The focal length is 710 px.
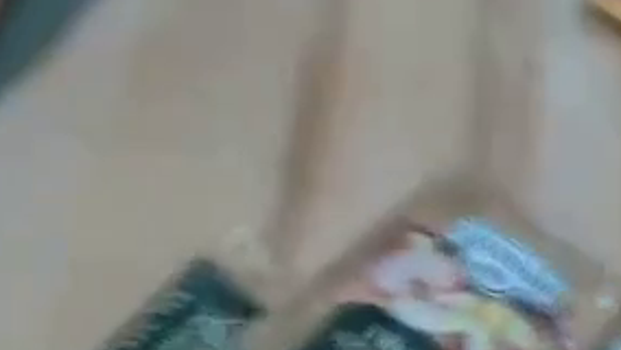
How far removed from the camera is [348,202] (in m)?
0.189

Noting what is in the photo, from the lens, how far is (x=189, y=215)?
7.43 inches

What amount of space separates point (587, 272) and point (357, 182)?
0.065 metres

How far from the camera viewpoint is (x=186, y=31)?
0.724 feet

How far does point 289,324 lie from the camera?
0.170 meters

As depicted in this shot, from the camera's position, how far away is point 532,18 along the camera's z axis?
0.221 meters

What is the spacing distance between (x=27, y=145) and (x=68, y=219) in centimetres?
2.6

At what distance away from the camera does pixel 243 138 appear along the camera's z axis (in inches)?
7.90

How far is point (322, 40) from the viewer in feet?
0.714

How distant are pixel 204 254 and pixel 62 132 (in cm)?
5.3

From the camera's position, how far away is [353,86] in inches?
8.21

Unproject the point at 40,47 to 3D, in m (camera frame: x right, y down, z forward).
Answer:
(-0.074, -0.035, 0.218)

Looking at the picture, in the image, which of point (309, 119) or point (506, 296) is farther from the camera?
point (309, 119)

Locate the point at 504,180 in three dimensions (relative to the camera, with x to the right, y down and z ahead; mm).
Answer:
(53, 1, 190)

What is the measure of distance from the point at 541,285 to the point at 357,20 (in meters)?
0.100

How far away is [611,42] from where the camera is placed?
0.215 meters

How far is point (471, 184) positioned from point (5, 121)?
125 mm

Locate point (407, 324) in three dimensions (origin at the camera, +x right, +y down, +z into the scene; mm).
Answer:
(23, 36, 166)

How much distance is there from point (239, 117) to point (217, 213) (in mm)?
30
